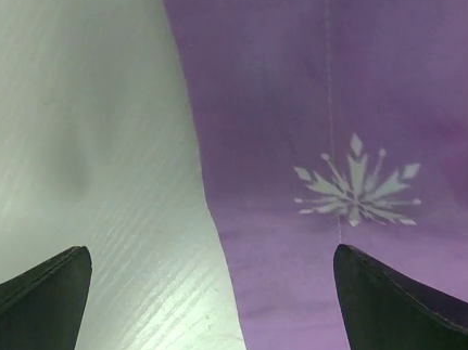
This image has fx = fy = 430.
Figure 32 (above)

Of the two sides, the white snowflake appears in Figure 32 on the right.
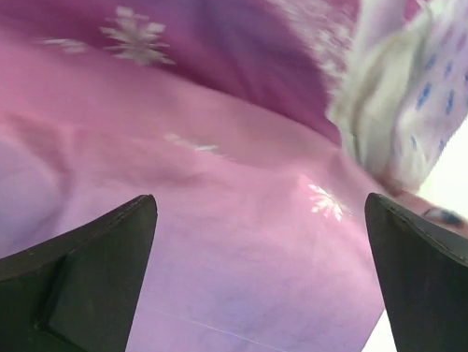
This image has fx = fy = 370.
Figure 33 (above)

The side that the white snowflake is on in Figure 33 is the left.
